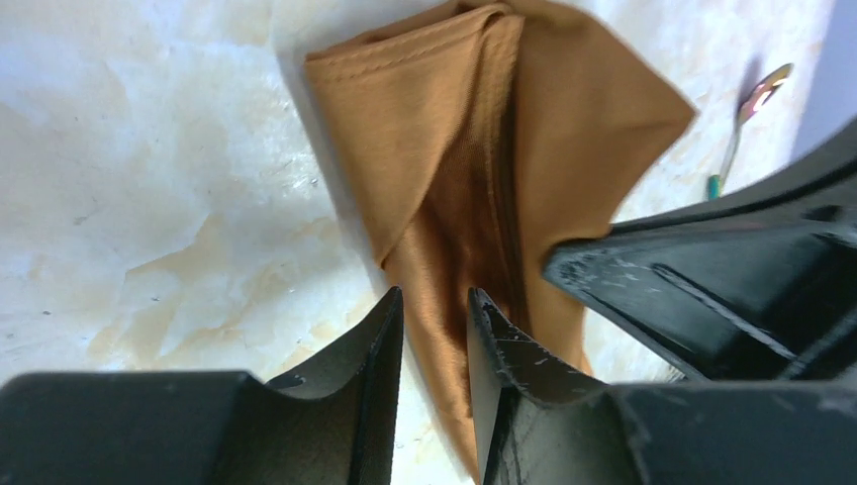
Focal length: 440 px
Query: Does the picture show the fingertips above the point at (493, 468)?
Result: yes
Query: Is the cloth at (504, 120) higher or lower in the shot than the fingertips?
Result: higher
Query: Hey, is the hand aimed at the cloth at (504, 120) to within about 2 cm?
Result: no
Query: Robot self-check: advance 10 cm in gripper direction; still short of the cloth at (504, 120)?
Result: no
